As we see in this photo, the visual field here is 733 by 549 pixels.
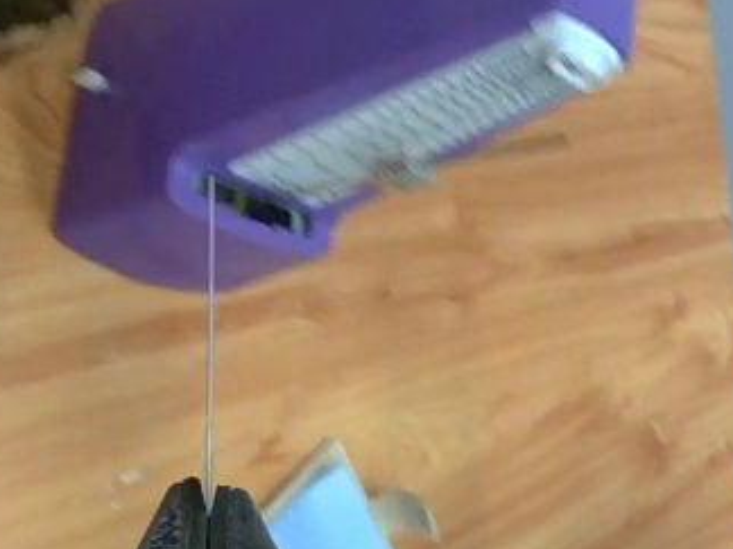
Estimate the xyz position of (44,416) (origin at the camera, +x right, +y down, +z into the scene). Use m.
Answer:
(-0.122, 0.053, 0.355)

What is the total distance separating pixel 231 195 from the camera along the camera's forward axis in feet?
1.170

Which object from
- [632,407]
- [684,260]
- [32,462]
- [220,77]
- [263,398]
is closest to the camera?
[220,77]

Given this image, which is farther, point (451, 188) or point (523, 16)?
point (451, 188)

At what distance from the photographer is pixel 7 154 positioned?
1.170 feet

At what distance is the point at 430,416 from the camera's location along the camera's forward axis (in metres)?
0.522

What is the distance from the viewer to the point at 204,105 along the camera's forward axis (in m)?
0.328

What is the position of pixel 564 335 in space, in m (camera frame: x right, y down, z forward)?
(0.119, 0.039, 0.625)

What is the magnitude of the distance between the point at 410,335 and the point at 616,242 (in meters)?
0.221

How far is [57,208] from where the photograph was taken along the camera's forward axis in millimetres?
366

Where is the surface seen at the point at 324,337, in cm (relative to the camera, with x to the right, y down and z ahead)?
(-2.1, 3.1, 46.9)

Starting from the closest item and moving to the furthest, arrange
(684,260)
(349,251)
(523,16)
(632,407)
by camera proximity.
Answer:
(523,16) → (349,251) → (632,407) → (684,260)

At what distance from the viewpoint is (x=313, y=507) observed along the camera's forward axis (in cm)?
43.8

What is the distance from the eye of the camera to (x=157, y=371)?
1.298ft

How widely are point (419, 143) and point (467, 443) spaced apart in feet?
0.850

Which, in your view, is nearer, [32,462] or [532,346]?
[32,462]

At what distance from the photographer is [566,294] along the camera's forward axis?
0.629m

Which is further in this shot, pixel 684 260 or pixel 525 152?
pixel 684 260

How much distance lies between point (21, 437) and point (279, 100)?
6.14 inches

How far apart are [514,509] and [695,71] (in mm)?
387

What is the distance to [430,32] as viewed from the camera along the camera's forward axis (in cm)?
28.5

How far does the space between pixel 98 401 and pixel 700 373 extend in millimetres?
517

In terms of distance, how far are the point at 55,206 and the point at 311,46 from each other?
125mm
